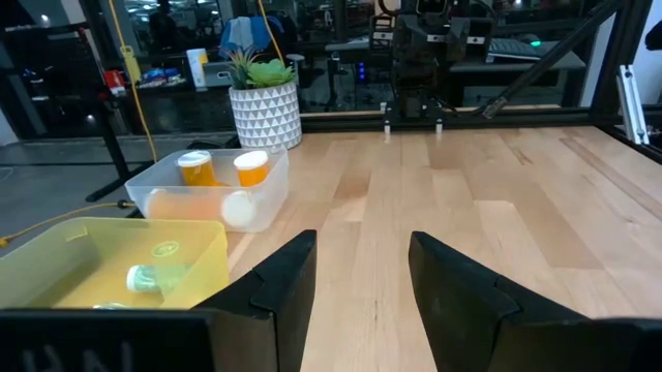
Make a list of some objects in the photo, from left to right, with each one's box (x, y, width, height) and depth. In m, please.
clear plastic bin: [0, 218, 229, 91]; 0.349 m
clear plastic bin: [125, 148, 164, 85]; 0.405 m
orange pill bottle: [177, 151, 41, 35]; 0.469 m
white cylindrical container: [186, 49, 22, 39]; 1.994 m
green succulent plant: [225, 49, 34, 41]; 0.638 m
white patterned plant pot: [230, 82, 72, 67]; 0.636 m
orange pill bottle: [234, 151, 35, 36]; 0.438 m
green succulent plant: [247, 59, 48, 29]; 0.625 m

